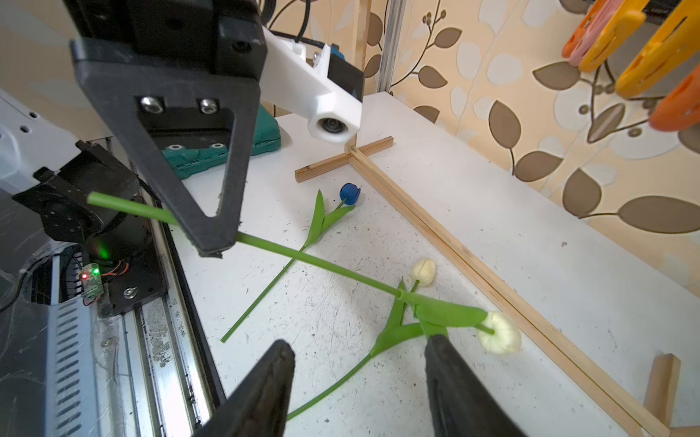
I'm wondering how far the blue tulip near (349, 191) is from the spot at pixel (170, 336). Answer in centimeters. 34.0
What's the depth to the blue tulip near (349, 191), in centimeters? 48.4
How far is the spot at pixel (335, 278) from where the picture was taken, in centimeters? 38.9
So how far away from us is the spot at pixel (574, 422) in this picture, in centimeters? 29.9
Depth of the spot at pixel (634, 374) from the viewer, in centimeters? 34.1
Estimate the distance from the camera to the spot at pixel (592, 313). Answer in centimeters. 39.5
